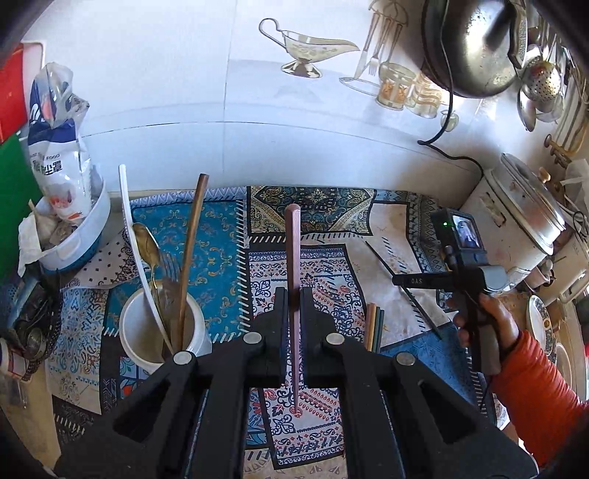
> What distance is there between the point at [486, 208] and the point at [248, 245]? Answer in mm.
I get 438 mm.
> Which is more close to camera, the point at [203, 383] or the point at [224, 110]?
The point at [203, 383] is closer.
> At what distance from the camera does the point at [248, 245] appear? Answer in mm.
It's 365 mm away.
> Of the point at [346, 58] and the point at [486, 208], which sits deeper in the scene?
The point at [486, 208] is more distant.
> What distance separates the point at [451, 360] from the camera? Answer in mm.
Maybe 282 mm.
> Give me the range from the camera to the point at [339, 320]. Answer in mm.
Roughly 311 mm from the viewpoint.
